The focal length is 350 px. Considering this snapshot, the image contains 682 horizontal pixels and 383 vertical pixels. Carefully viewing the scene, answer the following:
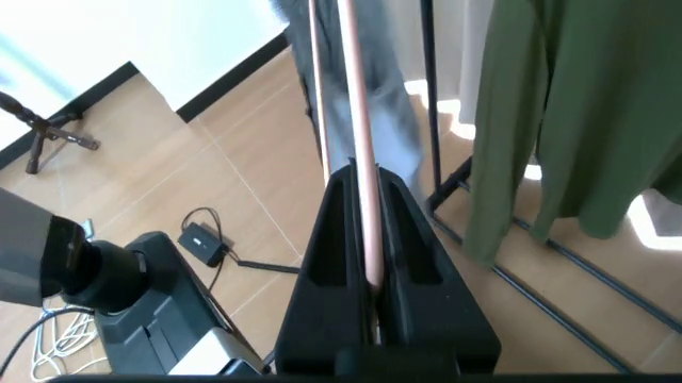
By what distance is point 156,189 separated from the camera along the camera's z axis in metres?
1.608

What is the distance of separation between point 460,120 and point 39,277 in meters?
1.132

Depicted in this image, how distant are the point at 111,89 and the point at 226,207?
4.928 feet

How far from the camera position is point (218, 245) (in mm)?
1262

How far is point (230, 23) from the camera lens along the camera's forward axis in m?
1.729

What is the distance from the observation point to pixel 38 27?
1850mm

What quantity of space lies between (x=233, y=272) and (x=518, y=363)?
3.036 ft

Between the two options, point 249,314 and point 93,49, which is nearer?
point 249,314

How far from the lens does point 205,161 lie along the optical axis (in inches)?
62.72

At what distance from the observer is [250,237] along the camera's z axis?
1.305m

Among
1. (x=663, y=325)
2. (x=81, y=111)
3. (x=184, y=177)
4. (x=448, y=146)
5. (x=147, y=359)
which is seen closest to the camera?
(x=147, y=359)

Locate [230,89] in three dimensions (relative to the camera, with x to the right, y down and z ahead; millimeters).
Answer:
(-558, -535, 1797)

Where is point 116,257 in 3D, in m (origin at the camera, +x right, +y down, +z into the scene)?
(-0.280, 0.083, 0.434)

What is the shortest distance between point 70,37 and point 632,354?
2799 millimetres

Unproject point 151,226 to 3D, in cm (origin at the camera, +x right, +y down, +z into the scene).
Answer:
(-81.5, 14.8, 150.8)

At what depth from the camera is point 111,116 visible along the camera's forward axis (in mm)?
2055

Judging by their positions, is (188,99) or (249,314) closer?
(249,314)

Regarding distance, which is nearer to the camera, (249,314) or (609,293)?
(609,293)

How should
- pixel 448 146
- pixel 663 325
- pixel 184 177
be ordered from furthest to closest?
pixel 184 177 > pixel 448 146 > pixel 663 325

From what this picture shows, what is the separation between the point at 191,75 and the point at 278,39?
47.2 cm

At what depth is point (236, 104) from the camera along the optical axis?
1.693m

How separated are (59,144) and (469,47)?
94.09 inches

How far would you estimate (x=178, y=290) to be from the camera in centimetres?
45.6
